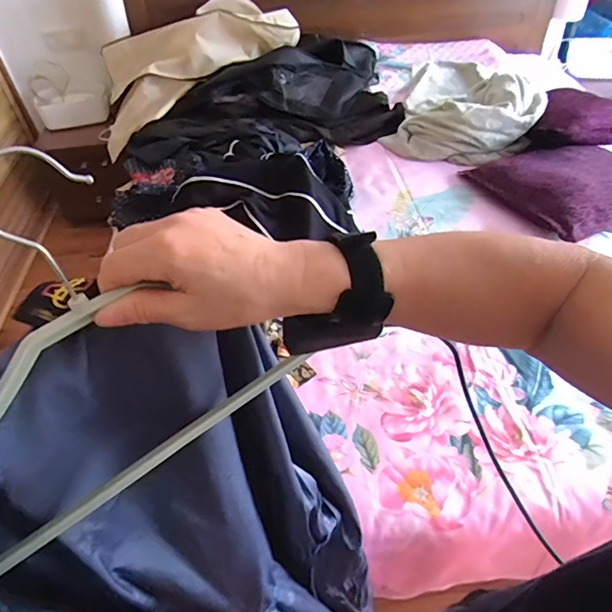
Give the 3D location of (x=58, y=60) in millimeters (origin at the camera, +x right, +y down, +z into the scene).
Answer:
(-1023, -1018, 1938)

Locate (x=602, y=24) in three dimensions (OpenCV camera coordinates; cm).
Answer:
(137.2, -130.4, 212.1)

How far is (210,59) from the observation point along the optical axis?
1.702 meters

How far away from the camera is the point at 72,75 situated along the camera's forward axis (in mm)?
1961

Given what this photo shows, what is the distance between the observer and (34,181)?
6.255 ft

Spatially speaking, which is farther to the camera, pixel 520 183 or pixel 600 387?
pixel 520 183

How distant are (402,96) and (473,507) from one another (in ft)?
4.964

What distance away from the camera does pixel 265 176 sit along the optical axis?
4.041 feet

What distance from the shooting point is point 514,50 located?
6.252 ft

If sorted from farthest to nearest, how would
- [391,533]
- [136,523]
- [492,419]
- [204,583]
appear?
[492,419]
[391,533]
[204,583]
[136,523]

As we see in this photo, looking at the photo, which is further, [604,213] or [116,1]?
[116,1]

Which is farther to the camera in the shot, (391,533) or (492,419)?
(492,419)

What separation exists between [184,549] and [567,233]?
3.598 feet

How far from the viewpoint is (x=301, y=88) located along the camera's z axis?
1.658 meters

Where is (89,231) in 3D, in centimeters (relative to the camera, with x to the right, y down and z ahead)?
(-96.2, -33.4, 210.3)

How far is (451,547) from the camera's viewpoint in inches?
31.36

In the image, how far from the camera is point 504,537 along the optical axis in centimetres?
77.3

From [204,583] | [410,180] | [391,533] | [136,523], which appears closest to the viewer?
[136,523]

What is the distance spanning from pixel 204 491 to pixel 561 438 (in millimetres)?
700

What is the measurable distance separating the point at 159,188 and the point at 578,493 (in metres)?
1.208

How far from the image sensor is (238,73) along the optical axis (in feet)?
5.400

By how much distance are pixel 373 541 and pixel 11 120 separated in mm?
2169

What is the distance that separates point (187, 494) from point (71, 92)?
6.997ft
